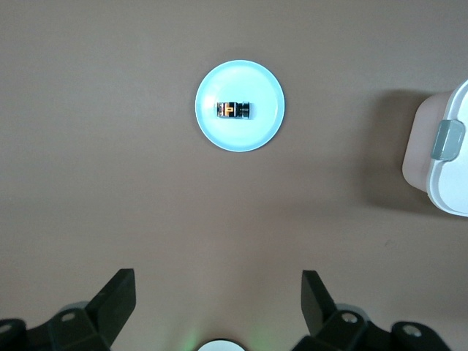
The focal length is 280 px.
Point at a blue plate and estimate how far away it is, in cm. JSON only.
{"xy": [239, 80], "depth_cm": 58.8}
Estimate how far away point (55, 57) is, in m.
0.598
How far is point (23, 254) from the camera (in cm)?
68.4
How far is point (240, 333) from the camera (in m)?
0.706
